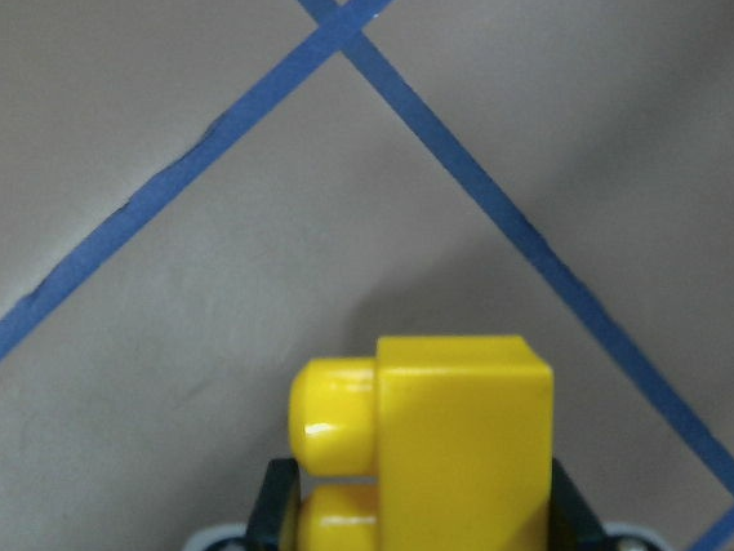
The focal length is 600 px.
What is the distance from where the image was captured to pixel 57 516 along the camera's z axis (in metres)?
0.23

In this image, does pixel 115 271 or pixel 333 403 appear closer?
pixel 333 403

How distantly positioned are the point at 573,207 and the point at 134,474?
19.9 centimetres

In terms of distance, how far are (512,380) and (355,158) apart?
128mm

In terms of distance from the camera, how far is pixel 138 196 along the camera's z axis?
0.741ft

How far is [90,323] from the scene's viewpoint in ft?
0.73

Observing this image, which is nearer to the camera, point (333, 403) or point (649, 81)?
point (333, 403)

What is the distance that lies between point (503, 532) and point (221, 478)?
13.3cm

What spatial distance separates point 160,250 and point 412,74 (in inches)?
4.64

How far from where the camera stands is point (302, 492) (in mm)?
193

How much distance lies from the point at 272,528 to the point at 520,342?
74mm

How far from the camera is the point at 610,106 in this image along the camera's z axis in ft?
0.78

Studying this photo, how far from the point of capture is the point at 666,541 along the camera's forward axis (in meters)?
0.24

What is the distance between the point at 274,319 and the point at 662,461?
0.541 feet

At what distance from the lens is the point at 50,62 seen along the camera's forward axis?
22.3 cm

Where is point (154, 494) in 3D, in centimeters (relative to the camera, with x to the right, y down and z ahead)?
(-8.1, 8.3, 22.9)

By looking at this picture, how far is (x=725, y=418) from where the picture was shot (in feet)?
0.79

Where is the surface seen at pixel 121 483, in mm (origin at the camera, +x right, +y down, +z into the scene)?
(-92, 78, 227)

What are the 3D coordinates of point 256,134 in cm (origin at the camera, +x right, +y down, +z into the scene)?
(-4.2, -5.4, 22.9)

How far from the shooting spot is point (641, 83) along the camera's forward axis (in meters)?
0.24
